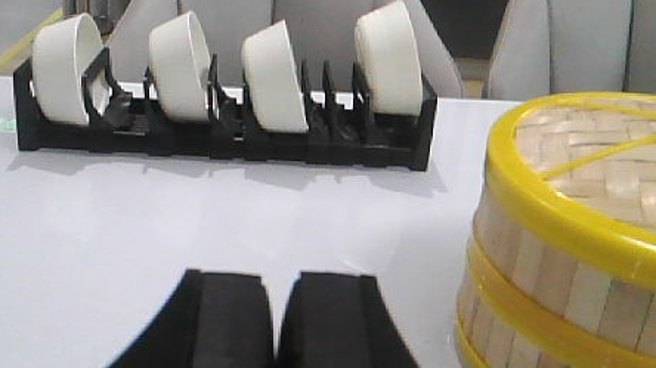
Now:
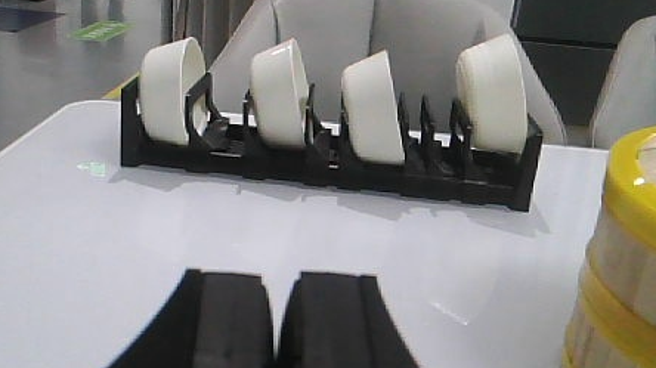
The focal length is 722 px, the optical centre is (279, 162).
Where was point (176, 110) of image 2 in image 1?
[73, 90]
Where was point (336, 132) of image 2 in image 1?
[240, 100]
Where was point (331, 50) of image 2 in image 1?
[233, 11]
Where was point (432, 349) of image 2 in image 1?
hidden
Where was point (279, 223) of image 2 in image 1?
[188, 202]
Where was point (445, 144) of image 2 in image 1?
[348, 106]
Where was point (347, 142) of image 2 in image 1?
[251, 114]
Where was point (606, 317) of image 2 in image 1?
[489, 287]
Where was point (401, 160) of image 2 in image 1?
[304, 128]
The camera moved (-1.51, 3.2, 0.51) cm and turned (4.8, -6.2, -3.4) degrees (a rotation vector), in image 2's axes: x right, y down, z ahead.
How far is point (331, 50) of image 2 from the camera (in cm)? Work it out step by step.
Match in image 1: (233, 11)
Lens distortion: small
With the camera's turn undone = (233, 11) rotated by (-4.8, 6.2, 3.4) degrees = (318, 73)
Disparity in y = 73 − 50 = 23 px
Pixels from centre = 73 − 162 = -89 px
Depth = (focal length × move down − pixels from centre × move ahead) ÷ disparity = (722 × 3.2 − (-89) × 0.51) ÷ 23 = (2310.4 − (-45.39)) ÷ 23 = 2355.79 ÷ 23 = 102.4 cm
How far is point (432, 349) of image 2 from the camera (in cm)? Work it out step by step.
Match in image 1: hidden, so can't triangulate
Depth ≈ 46.9 cm
